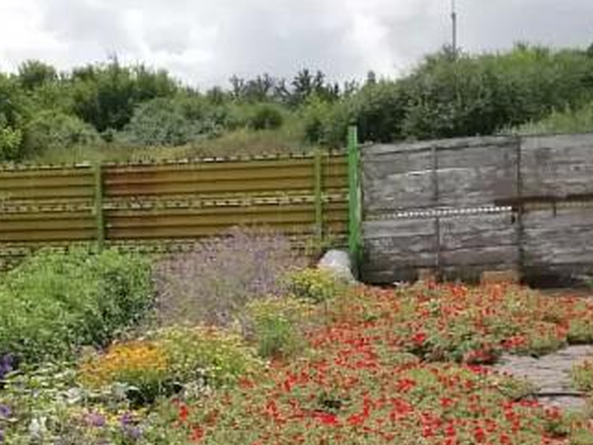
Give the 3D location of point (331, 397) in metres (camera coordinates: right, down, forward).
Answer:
(0.23, 1.18, 7.26)

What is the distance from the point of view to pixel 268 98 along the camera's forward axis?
3951 cm

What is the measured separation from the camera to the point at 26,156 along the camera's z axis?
2733cm

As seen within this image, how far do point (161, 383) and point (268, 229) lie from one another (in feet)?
23.9

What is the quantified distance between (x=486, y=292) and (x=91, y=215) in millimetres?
6025

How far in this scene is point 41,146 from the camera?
94.5 feet

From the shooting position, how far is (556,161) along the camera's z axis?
14167 mm

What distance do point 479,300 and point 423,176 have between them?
3.26 m

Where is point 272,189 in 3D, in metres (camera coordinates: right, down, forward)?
(-0.34, -0.45, 15.00)

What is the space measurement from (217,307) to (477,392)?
375 centimetres

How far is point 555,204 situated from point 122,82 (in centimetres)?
2649

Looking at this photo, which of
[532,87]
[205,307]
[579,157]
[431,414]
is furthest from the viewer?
[532,87]

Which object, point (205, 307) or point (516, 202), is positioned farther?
point (516, 202)

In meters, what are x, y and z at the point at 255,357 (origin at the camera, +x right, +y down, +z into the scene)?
(-0.32, 1.06, 8.54)

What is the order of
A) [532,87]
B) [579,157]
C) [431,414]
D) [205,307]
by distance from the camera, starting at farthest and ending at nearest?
[532,87] → [579,157] → [205,307] → [431,414]

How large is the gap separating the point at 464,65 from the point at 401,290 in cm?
1599

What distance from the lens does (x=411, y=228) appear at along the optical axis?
14.5 meters

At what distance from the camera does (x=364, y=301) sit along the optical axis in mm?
11329

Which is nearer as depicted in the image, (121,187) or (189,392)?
(189,392)

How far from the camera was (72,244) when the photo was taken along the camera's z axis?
15201mm

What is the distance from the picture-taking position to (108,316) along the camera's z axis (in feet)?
31.9

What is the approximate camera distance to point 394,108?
89.8ft

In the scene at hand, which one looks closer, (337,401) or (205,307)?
(337,401)
